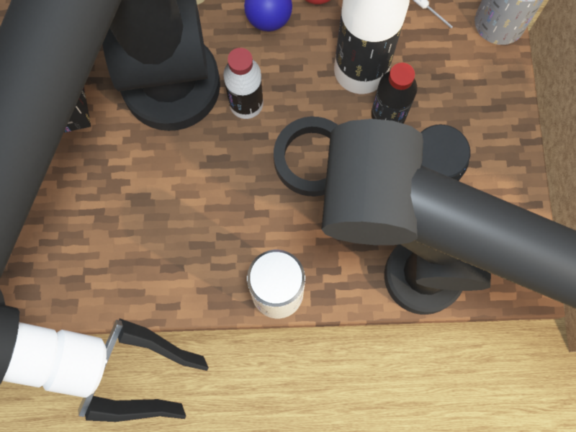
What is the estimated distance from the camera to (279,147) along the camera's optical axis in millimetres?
964

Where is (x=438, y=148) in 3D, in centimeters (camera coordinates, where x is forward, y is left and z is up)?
(84.0, -17.4, 7.8)

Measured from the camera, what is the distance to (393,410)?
1505mm

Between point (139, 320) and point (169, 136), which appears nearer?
point (139, 320)

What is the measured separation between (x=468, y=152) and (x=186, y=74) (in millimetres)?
346

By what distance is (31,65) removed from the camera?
1.907 ft

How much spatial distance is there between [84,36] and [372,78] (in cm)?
46.3

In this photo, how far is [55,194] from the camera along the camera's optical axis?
0.973 metres

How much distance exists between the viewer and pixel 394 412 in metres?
1.503

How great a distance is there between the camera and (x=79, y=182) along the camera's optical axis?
3.205 feet

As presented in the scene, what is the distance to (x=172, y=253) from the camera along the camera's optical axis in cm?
95.2

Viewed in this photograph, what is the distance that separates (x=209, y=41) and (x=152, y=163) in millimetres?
196

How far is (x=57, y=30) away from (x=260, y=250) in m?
0.445

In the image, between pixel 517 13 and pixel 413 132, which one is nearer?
pixel 413 132

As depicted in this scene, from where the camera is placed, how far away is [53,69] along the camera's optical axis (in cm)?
58.8

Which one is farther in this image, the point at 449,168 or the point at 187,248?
the point at 187,248

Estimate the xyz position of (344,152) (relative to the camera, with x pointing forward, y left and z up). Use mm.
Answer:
(565, -44, 50)

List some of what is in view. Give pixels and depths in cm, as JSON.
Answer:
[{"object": "bottle", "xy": [243, 84], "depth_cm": 90.3}]
